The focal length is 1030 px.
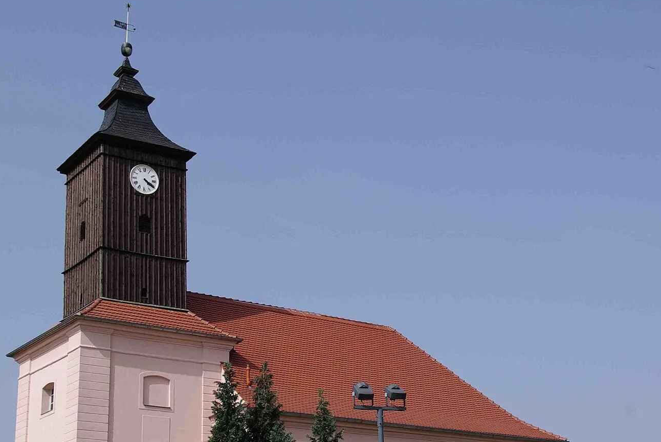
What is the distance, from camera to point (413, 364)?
1553 inches

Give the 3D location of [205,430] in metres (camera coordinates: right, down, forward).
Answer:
(-3.77, 6.34, 30.85)

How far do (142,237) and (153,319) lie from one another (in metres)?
2.94

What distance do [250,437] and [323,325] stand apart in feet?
35.7

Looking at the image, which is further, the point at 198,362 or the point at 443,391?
the point at 443,391

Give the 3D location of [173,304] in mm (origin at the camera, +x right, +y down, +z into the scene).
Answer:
(-5046, 2679, 32917)

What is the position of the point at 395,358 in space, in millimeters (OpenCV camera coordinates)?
(2478, 5274, 39197)

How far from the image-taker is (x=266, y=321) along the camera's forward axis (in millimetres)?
36873

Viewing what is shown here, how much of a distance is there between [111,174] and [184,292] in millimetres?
4441

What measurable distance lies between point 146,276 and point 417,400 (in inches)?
428

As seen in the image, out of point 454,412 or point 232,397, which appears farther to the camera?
point 454,412

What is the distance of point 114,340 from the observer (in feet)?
99.2

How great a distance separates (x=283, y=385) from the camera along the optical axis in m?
33.4

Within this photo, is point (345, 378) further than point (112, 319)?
Yes

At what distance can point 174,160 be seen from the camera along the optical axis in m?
34.8

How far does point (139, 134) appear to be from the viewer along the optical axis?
34.5 meters

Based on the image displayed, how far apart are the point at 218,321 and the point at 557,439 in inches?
532

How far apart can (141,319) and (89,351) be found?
2143 mm

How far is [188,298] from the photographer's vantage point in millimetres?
35077

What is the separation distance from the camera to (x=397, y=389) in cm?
1718

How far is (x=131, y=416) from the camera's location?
1172 inches
